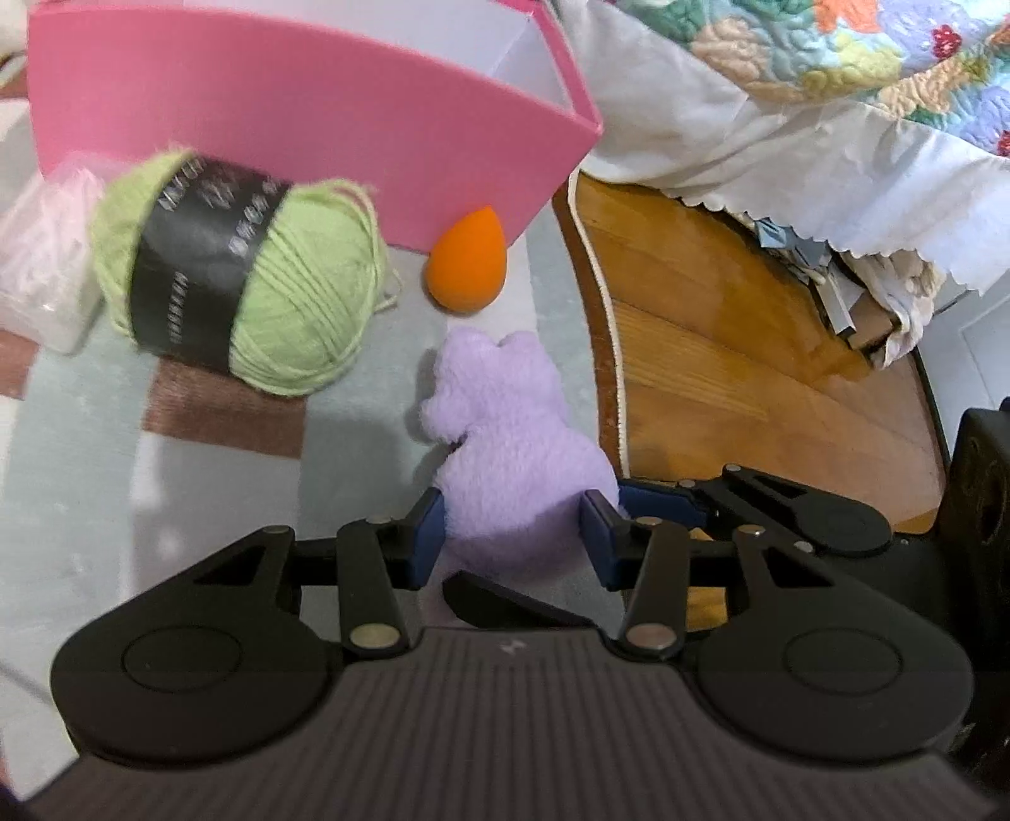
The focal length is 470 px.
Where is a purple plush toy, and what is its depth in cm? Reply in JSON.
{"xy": [513, 480], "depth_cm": 14.8}
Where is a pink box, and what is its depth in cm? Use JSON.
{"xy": [454, 107], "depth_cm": 16.5}
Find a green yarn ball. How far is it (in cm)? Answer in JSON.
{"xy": [317, 278], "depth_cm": 13.4}
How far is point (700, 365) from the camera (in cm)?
35.3
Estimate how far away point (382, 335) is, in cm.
21.2
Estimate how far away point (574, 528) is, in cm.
14.7
